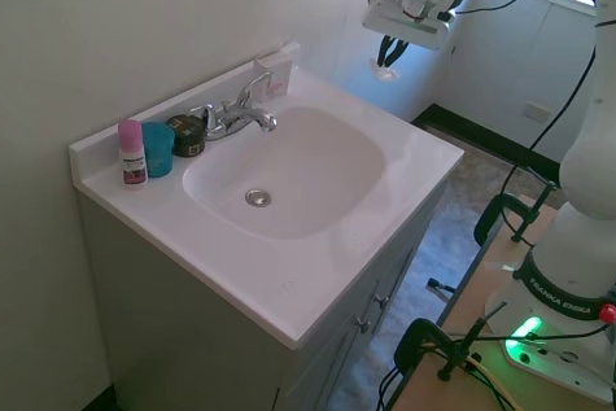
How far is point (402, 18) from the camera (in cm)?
113.0
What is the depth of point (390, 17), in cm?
113.0
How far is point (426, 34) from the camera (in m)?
1.15
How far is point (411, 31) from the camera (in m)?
1.15
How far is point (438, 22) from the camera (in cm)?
111.9
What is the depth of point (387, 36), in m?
1.17
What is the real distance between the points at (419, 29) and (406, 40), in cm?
3.7
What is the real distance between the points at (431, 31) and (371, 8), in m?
0.15
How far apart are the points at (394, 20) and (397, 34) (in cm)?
3.5
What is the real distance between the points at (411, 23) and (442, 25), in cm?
6.7
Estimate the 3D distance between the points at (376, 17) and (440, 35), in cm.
15.2
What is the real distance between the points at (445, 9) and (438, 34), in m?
0.16
